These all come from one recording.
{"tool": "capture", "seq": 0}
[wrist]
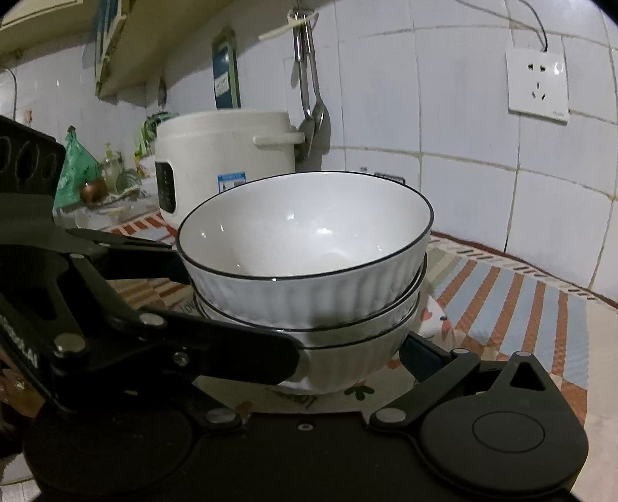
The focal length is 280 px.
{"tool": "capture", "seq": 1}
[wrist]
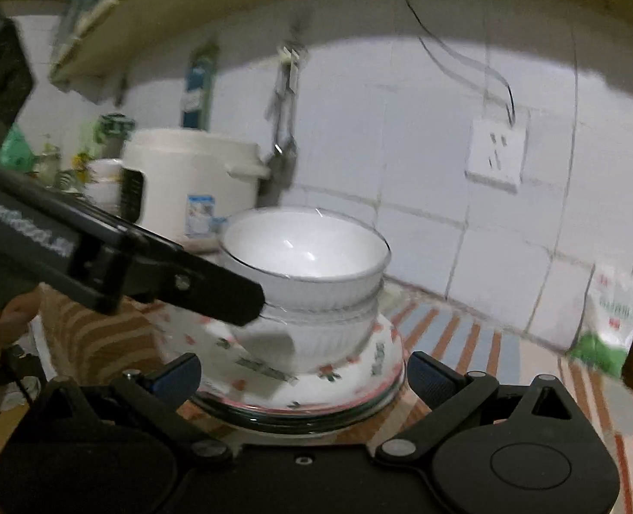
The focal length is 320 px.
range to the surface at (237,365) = 23 centimeters.
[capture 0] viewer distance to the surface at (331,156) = 52 centimeters.
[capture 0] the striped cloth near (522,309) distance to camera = 24 centimeters.
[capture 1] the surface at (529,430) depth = 5 centimeters.
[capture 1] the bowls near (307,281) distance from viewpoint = 18 centimeters.
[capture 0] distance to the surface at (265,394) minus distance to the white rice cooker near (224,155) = -23 centimeters.
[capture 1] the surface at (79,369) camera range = 23 centimeters.
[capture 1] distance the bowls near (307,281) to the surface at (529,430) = 14 centimeters.
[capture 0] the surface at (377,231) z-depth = 15 centimeters.
